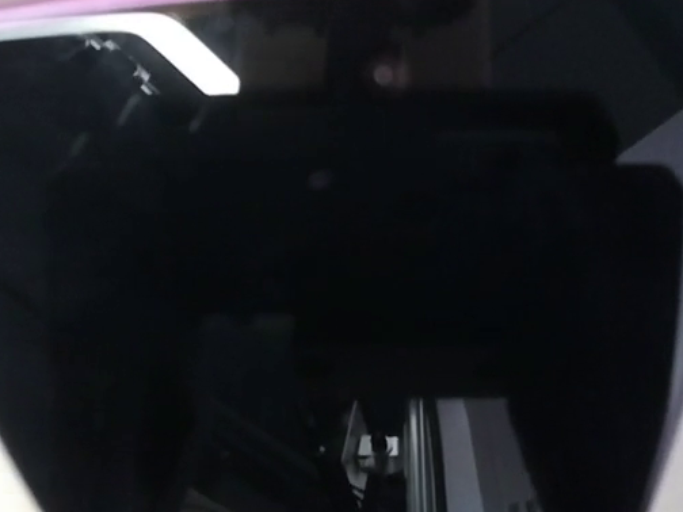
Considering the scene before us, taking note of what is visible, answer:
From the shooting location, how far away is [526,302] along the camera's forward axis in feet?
0.24

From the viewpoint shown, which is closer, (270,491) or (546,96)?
(546,96)

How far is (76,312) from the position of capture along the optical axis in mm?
72

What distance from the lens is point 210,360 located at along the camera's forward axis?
0.08 metres

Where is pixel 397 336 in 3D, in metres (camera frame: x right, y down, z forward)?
(0.006, 0.009, 0.076)

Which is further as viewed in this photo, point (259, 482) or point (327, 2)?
point (259, 482)

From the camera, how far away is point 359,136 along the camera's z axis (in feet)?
0.20

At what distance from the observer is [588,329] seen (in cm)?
7.4

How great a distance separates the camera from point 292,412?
82 millimetres

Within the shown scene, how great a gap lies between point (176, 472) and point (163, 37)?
2.22 inches

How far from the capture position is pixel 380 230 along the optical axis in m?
0.07

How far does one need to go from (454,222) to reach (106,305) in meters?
0.04

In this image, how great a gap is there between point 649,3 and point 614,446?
0.180 feet

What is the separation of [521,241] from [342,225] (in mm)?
18

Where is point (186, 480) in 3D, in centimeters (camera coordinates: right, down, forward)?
(-2.0, 2.9, 8.7)

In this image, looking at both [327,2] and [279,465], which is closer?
[327,2]

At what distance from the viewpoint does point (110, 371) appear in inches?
3.02

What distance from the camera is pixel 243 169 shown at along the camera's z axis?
6.3cm

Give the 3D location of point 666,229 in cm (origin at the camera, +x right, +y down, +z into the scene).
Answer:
(3.3, -0.3, 6.6)

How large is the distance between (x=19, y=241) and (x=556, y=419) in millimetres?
64
